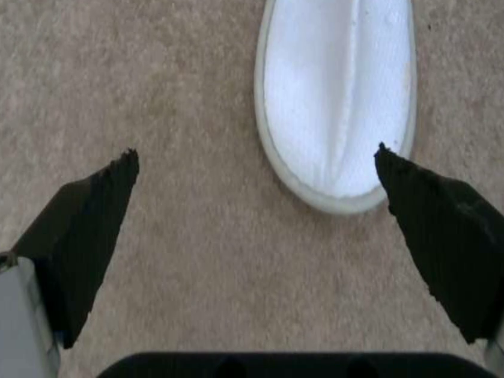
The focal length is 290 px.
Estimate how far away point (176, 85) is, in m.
0.22
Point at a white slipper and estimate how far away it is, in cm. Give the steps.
Pixel: (339, 65)
Endpoints: (254, 79), (416, 79)
Size in pixels = 416 - 254 = 162 px
Actual size ≈ 11.8 cm
Depth = focal length × actual size / size in pixels = 290 × 11.8 / 162 = 21.1 cm
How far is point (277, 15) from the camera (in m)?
0.22
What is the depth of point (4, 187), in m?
0.20
